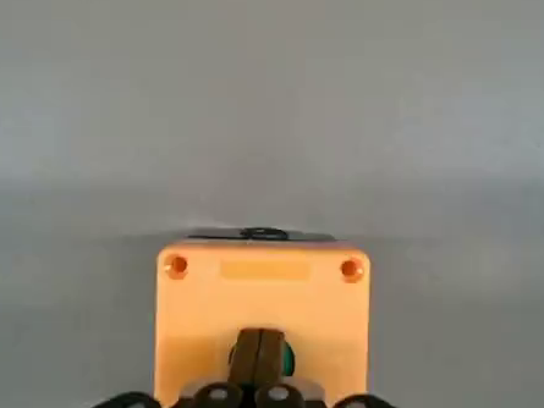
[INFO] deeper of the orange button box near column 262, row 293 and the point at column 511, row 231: The point at column 511, row 231
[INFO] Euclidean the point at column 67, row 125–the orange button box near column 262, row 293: 12.7 cm
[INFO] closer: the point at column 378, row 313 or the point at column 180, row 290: The point at column 180, row 290
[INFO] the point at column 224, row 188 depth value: 22.7 cm
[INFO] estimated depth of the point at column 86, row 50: 22.3 cm
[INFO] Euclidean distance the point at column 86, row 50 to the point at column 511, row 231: 22.3 cm
